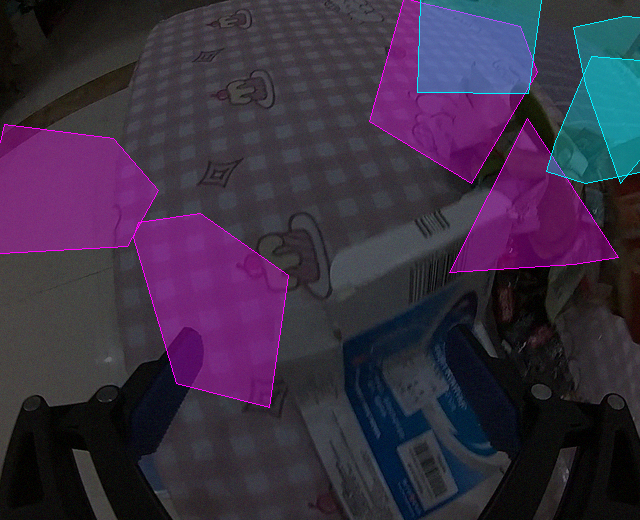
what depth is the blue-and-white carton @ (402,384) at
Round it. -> Roughly 16 cm
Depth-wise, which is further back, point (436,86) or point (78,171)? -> Point (78,171)
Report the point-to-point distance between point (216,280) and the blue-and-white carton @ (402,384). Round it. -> Roughly 12 cm
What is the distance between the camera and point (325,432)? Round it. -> Roughly 15 cm
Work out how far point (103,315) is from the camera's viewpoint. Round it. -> Roughly 82 cm
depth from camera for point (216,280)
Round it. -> Roughly 17 cm
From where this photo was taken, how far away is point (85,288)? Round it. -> Roughly 84 cm
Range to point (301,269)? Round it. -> Roughly 18 cm
